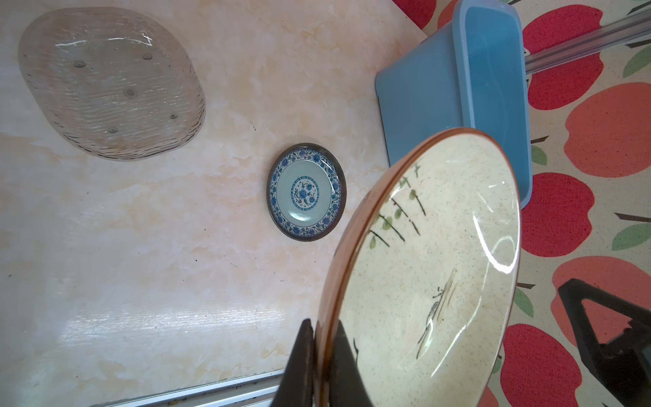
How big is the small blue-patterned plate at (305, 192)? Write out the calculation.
Real span ≈ 15.1 cm
Edge pixels: (306, 143), (306, 240)
Span in pixels = 240 - 143 = 97 px
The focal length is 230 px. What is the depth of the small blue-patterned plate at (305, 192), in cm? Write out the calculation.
Distance from the camera = focal length * real span / span in pixels = 230 * 15.1 / 97 = 35.8 cm
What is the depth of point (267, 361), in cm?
36.1
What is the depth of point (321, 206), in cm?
40.5
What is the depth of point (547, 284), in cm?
51.8
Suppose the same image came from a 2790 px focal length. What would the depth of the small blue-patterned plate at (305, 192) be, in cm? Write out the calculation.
Distance from the camera = focal length * real span / span in pixels = 2790 * 15.1 / 97 = 434.3 cm
